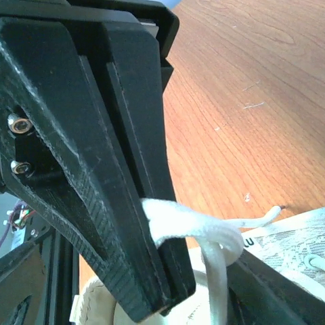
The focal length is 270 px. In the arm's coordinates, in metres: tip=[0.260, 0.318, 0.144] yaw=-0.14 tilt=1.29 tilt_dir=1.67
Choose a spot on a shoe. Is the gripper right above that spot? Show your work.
Shoe: at (316, 254)
Spot straight below the gripper: (129, 255)
Error right in the image ≈ 0.051 m
Error up in the image ≈ 0.017 m
Image right, in the arm's axes = (cos(yaw), sin(yaw)) = (cos(-0.14), sin(-0.14)) = (0.990, -0.140)
Image up, in the arm's axes = (-sin(yaw), cos(yaw)) = (0.140, 0.990)
Move = error right · image right + error up · image up = 0.051 · (0.990, -0.140) + 0.017 · (0.140, 0.990) = (0.053, 0.010) m
New position = tip + move = (0.260, 0.318) + (0.053, 0.010) = (0.313, 0.328) m
Distance to move = √(0.053² + 0.010²) = 0.054 m
Lined up (within 0.02 m)? 0.054 ≥ 0.02, so no
